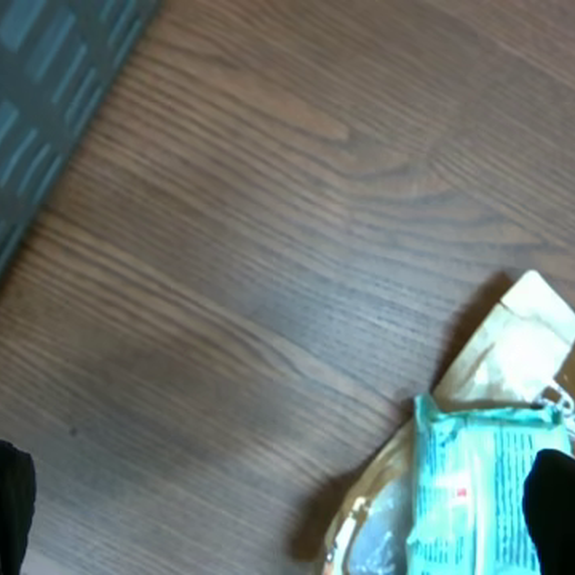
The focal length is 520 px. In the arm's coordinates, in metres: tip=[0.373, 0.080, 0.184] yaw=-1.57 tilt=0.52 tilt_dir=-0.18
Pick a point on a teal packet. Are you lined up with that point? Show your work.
Teal packet: at (476, 446)
Going straight down, the gripper lands at: (238, 368)
Gap right in the image ≈ 0.114 m
Gap up in the image ≈ -0.033 m
Image right, in the arm's axes = (cos(yaw), sin(yaw)) = (cos(-1.57), sin(-1.57)) = (0.001, -1.000)
Image up, in the arm's axes = (-sin(yaw), cos(yaw)) = (1.000, 0.001)
Move = gap right × image right + gap up × image up = 0.114 × (0.001, -1.000) + (-0.033) × (1.000, 0.001) = (-0.033, -0.114) m
Goal = tip + move = (0.373, 0.080) + (-0.033, -0.114) = (0.340, -0.034) m
Distance to move = √((-0.033)² + (-0.114)²) = 0.119 m
Lined up (within 0.02 m)? 0.119 ≥ 0.02, so no
